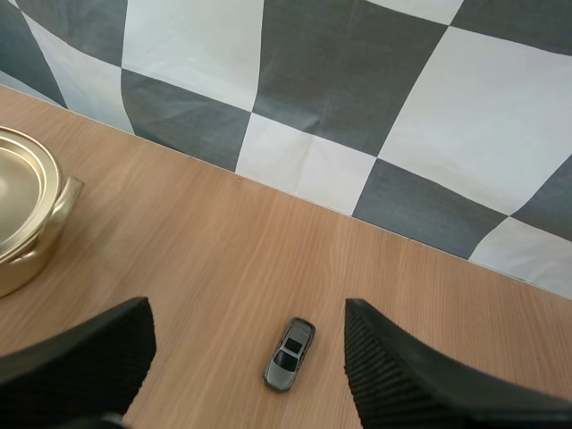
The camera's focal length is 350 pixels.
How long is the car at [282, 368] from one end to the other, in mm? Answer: Around 63 millimetres, longest side.
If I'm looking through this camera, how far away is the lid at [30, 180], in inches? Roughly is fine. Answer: About 12 inches from the camera.
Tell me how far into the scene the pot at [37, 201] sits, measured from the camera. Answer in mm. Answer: Maybe 286 millimetres.
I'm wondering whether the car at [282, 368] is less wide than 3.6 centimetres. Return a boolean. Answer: True
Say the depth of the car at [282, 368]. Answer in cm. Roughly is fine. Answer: About 29 centimetres from the camera.
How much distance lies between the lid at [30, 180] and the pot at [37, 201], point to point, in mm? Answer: ~25 millimetres
